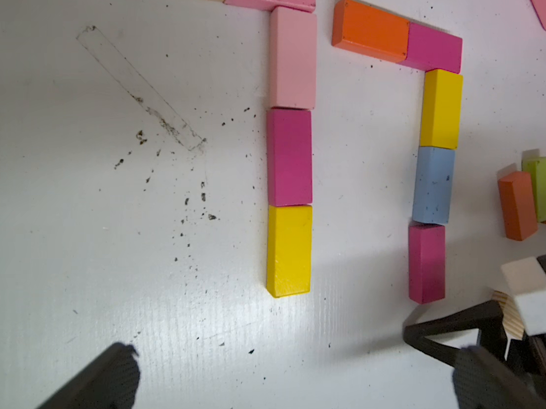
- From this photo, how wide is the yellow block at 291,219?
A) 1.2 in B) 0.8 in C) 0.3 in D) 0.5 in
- A)
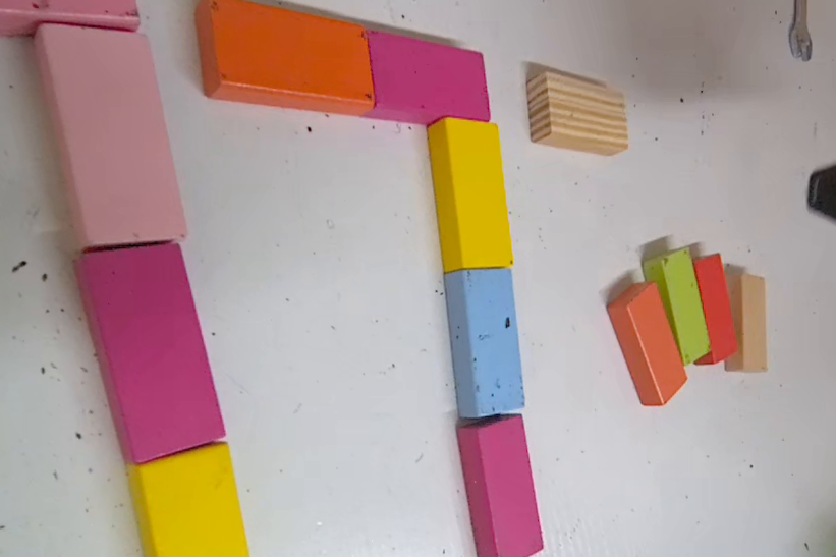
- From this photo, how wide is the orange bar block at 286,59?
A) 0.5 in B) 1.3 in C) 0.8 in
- B)
